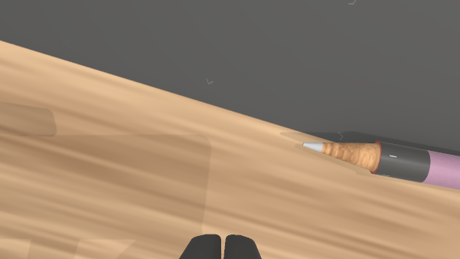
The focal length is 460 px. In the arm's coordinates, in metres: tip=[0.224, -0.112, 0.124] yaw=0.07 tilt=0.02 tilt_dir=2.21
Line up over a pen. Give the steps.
Pen: pixel (412, 164)
Where the gripper would land: (235, 148)
Offset right in the picture ~ 0.051 m
Offset up in the picture ~ 0.001 m
Picture right, in the arm's axes = (cos(yaw), sin(yaw)) = (cos(0.07), sin(0.07)) = (0.998, 0.070)
Picture up, in the arm's axes = (-sin(yaw), cos(yaw)) = (-0.070, 0.998)
Move = offset right * picture right + offset up * picture up = 0.051 * (0.998, 0.070) + 0.001 * (-0.070, 0.998) = (0.051, 0.005) m
Goal = tip + move = (0.224, -0.112) + (0.051, 0.005) = (0.275, -0.107) m
Length of the move = sqrt(0.051**2 + 0.005**2) = 0.051 m
Lined up before the move (within 0.02 m)? 0.051 >= 0.02, so no
